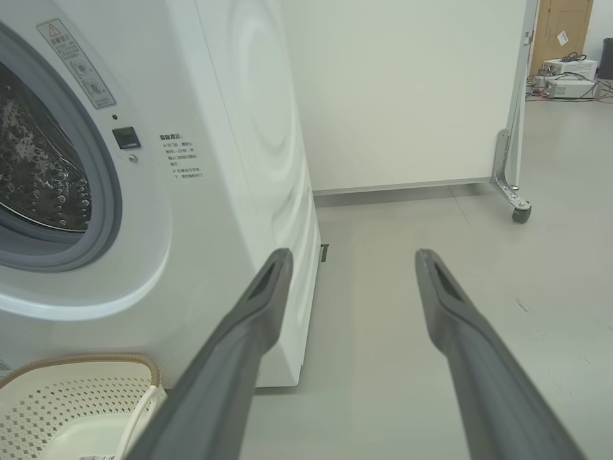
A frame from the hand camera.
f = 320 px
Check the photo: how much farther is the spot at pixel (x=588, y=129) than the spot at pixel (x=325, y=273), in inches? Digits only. 25.5
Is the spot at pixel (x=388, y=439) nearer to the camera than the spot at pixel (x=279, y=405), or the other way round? spot at pixel (x=388, y=439)
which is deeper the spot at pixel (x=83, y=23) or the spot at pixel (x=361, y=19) spot at pixel (x=361, y=19)
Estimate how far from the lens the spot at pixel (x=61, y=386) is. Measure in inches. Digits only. 20.9
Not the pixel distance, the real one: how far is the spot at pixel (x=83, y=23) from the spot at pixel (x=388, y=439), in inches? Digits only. 23.7
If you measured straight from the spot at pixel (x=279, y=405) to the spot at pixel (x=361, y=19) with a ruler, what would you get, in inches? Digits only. 36.4
